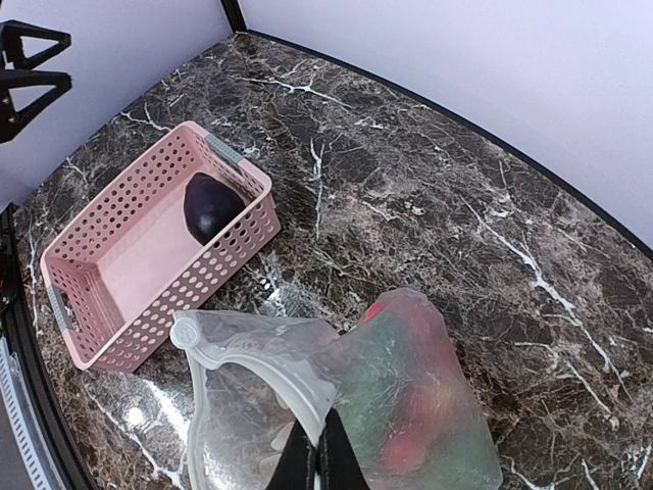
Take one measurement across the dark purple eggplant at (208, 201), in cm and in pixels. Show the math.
Physical span ≈ 6.4 cm
Edge pixels: (186, 223), (225, 186)
Span in pixels = √((225 − 186)² + (223 − 186)²) = 54 px
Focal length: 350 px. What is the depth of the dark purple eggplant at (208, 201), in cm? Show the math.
Distance from the camera = focal length × physical span ÷ span in pixels = 350 × 6.4 ÷ 54 = 41.5 cm
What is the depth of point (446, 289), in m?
0.36
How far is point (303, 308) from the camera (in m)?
0.38
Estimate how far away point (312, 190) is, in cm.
45.2
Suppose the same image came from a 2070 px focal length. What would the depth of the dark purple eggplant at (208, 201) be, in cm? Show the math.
Distance from the camera = focal length × physical span ÷ span in pixels = 2070 × 6.4 ÷ 54 = 245.3 cm
